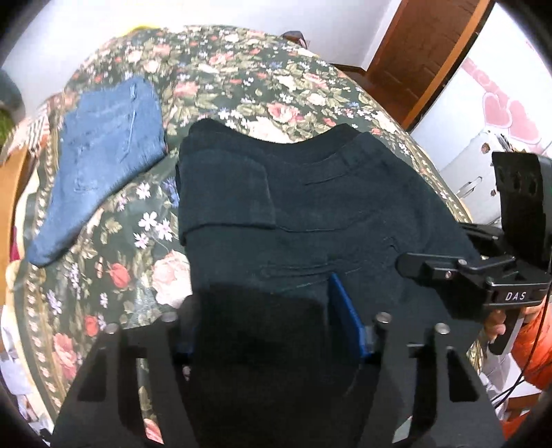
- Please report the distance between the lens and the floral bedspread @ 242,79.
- 302 millimetres
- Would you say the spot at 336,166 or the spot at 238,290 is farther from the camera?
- the spot at 336,166
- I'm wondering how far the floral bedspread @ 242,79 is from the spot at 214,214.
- 303 millimetres
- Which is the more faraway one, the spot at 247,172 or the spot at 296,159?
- the spot at 296,159
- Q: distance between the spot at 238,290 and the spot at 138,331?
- 58 millimetres
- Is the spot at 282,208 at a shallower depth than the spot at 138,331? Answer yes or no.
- no
